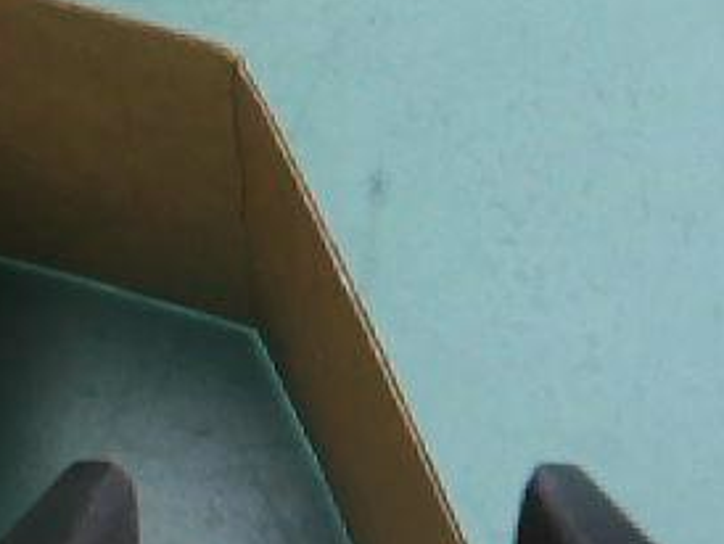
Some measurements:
How much distance separates the camera from the surface at (513, 444)?
(A) 0.39 metres
(B) 0.74 metres
-> A
How far is the surface at (458, 286) away from the surface at (508, 328)?
(A) 0.01 metres
(B) 0.04 metres
(C) 0.02 metres
-> C
How far away from the viewer does the surface at (416, 3) sit?
(A) 0.44 metres
(B) 0.62 metres
(C) 0.31 metres
-> A
